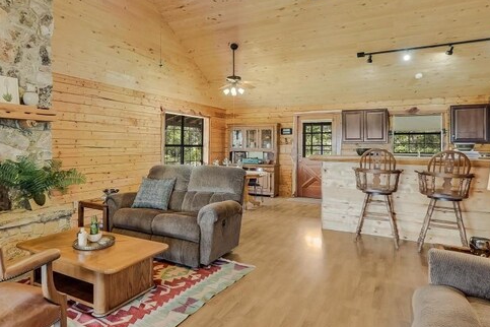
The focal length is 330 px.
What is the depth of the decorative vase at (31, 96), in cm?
405.9
